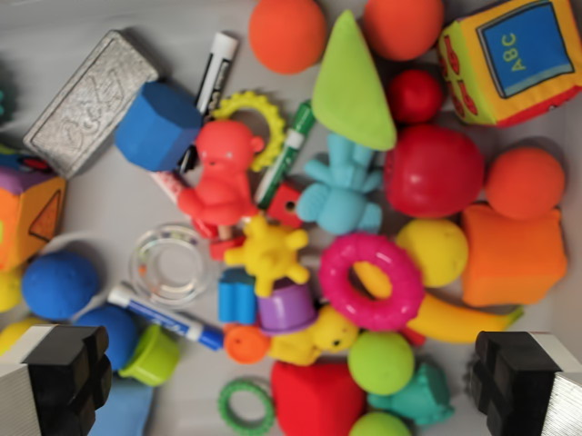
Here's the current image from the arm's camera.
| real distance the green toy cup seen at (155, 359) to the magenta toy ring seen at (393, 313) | 8.9 inches |
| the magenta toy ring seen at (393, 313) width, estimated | 3.6 inches |
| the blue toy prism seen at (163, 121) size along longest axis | 2.9 inches |
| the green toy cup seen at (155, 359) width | 1.6 inches |
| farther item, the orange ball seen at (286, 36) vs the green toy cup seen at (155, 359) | the green toy cup |
